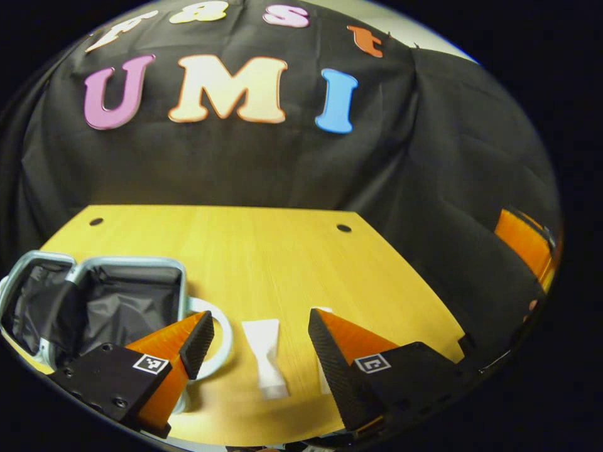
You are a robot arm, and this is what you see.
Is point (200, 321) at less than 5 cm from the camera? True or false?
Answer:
False
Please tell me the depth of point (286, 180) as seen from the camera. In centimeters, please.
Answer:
68.4 cm
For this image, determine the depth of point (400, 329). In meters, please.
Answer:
0.337 m
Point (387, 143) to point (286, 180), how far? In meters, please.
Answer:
0.455 m
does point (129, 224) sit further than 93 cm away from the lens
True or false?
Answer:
False
